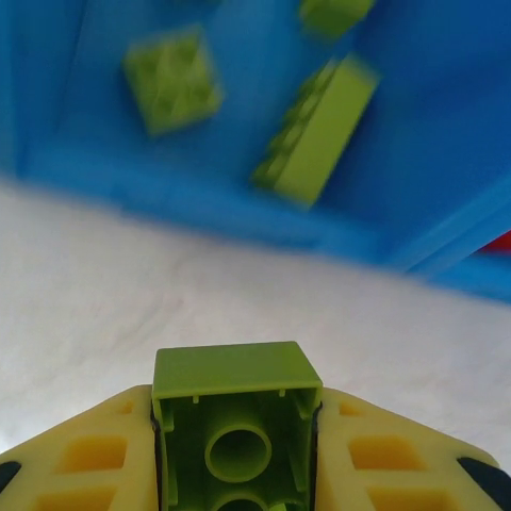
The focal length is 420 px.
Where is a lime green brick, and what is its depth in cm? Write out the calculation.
Position in the image: (169, 71)
Endpoints: (158, 41), (187, 124)
Apparent span = √((187 − 158)² + (124 − 41)²) = 88 px
True span ≈ 3.3 cm
Depth = focal length × true span / apparent span = 420 × 3.3 / 88 = 15.8 cm
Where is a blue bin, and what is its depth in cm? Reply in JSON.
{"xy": [465, 135], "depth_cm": 13.4}
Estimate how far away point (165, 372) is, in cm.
7.7
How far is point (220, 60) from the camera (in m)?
0.19
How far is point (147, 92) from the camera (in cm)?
16.3
